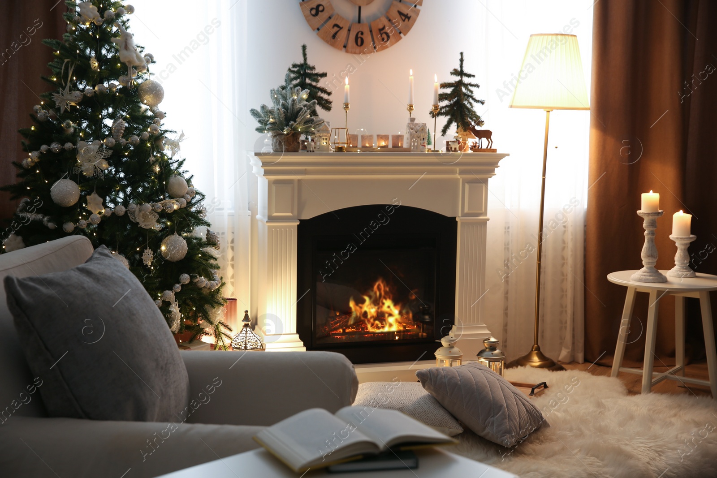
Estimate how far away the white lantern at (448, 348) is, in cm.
248.2
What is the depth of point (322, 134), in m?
2.953
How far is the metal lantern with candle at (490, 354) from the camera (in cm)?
255.1
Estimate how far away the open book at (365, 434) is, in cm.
91.3
